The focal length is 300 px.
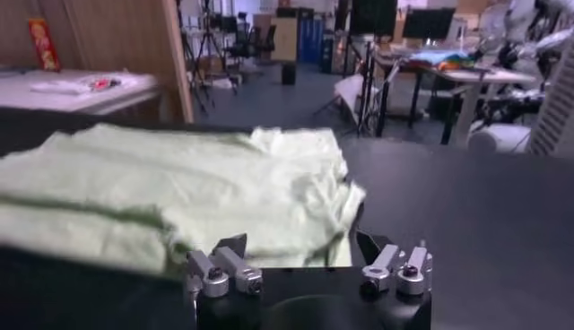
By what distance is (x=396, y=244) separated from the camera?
0.318m

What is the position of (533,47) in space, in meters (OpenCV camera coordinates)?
(1.616, -0.810, 1.934)

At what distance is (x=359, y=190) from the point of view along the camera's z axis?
0.384 m

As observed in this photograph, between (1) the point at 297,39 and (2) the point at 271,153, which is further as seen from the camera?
(1) the point at 297,39

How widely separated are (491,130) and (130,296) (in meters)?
2.773

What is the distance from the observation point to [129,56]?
1.469 m

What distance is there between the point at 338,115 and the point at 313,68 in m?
3.695

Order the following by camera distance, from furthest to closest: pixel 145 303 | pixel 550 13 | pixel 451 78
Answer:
pixel 550 13
pixel 451 78
pixel 145 303

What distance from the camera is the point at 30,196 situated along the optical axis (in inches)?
13.94

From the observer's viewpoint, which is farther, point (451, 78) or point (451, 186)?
point (451, 78)

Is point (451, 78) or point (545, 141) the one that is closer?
point (545, 141)

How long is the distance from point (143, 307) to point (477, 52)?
3146mm

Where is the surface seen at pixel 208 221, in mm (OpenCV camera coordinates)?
(-88, 56, 324)

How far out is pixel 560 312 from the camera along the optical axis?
0.802 feet

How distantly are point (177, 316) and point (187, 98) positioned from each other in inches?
43.93

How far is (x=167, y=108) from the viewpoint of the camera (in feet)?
4.256

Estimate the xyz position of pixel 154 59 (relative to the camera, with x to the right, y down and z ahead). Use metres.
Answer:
(-0.675, -0.556, 1.483)

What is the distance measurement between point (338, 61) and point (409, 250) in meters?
6.367

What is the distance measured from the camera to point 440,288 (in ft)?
0.871

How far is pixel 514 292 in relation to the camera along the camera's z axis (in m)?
0.261

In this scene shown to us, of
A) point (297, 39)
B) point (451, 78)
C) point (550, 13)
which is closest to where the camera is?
point (451, 78)

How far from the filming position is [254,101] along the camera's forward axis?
4101 millimetres

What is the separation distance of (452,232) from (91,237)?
0.386 meters
